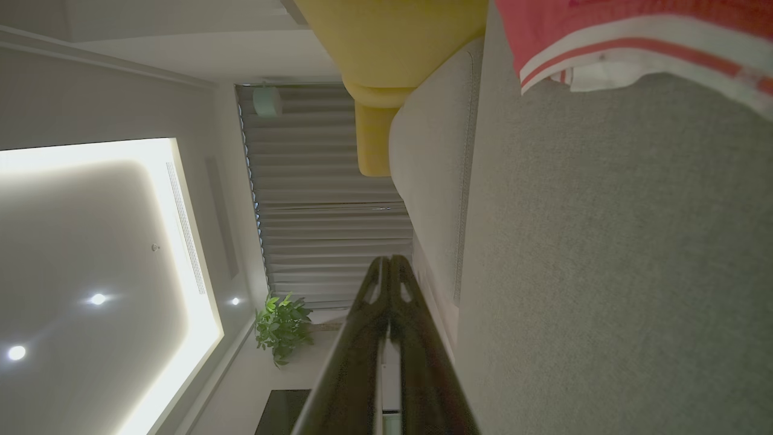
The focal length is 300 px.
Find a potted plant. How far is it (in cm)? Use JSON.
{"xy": [281, 328], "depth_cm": 328.7}
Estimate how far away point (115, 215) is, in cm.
217.8
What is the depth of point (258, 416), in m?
2.694
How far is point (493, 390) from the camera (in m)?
0.292
